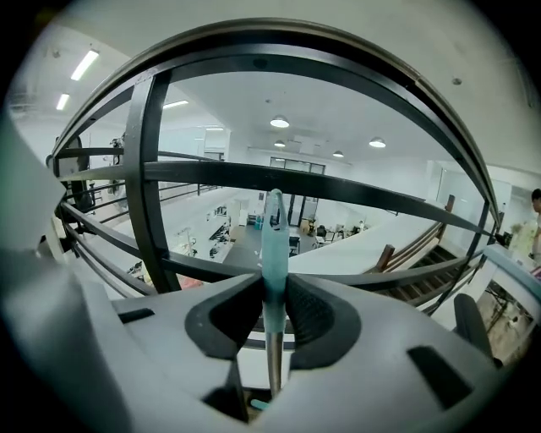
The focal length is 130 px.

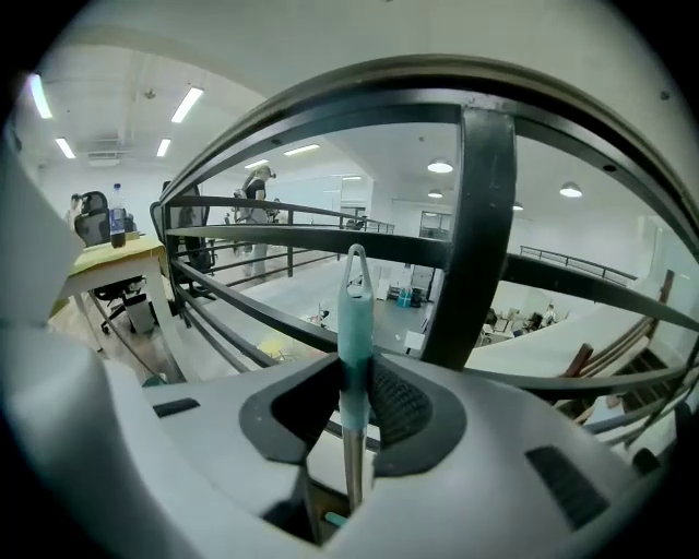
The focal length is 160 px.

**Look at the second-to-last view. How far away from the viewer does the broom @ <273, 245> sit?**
It's 0.098 m away.

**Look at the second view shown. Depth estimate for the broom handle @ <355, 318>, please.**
It's roughly 0.096 m from the lens.

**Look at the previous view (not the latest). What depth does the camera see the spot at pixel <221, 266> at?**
It's 0.222 m away.

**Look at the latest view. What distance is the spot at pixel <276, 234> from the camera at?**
Estimated at 0.251 m.

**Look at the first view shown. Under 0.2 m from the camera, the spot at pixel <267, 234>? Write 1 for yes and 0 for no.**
1

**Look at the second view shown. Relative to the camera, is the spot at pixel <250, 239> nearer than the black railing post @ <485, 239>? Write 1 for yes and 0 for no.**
0

